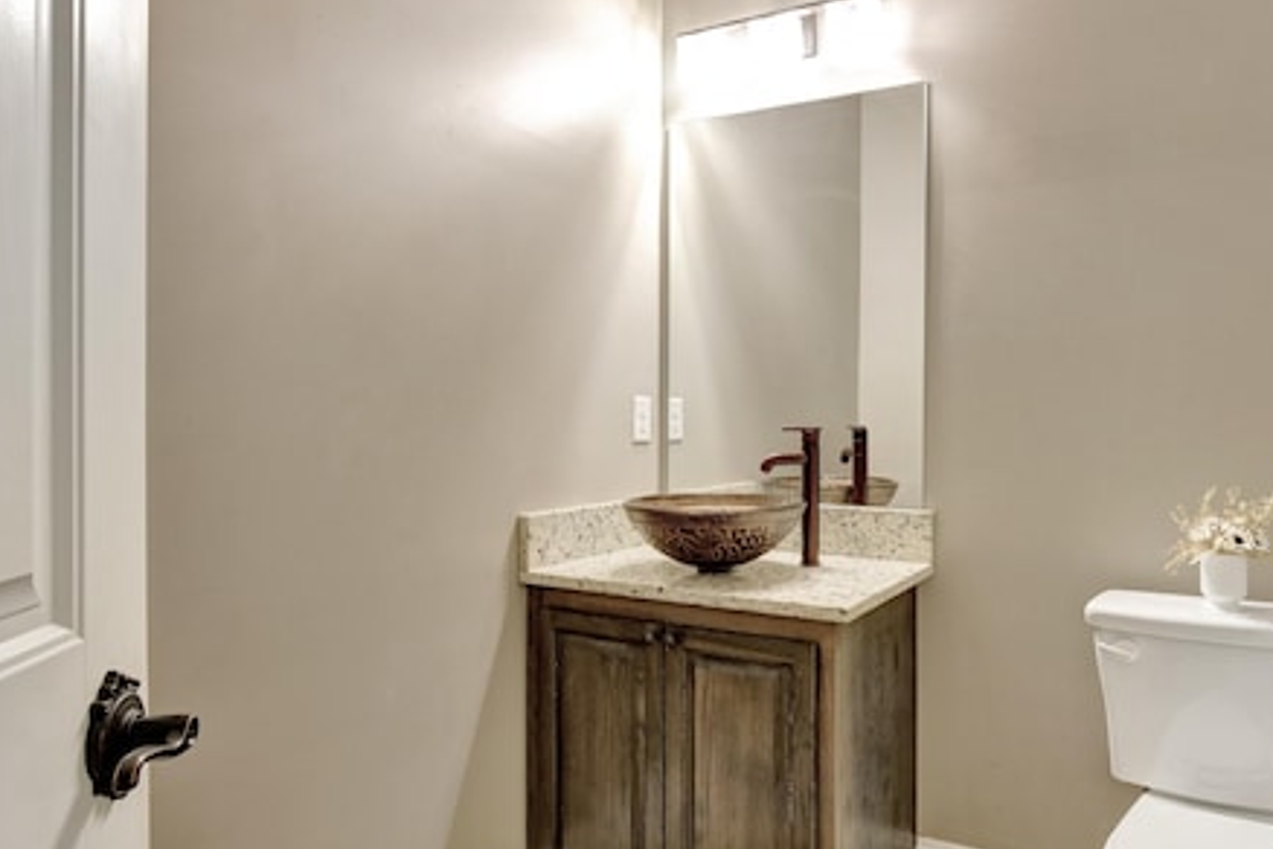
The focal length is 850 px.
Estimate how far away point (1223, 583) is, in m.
1.727
